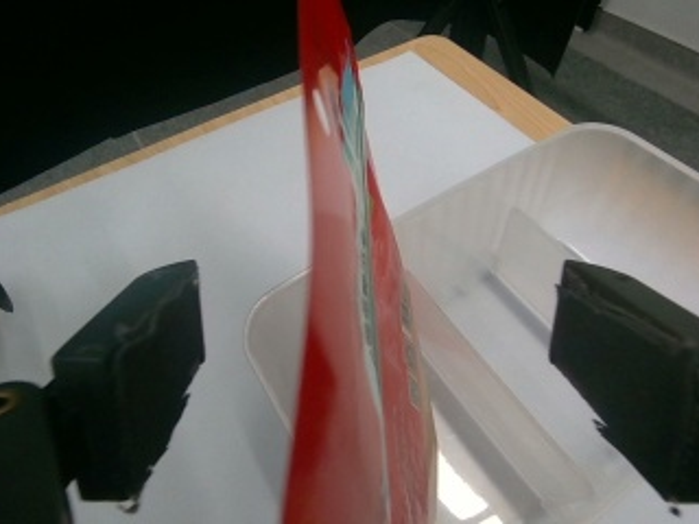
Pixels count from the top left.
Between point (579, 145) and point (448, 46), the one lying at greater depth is point (448, 46).
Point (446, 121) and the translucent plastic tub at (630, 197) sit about 18.3 cm from each other.
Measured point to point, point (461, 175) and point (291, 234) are 14.1 cm apart.
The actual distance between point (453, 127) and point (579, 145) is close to 15.4 cm.
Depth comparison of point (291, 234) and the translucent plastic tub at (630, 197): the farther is point (291, 234).
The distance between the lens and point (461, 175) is 37.4 cm.
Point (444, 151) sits 39.2 cm from the camera.
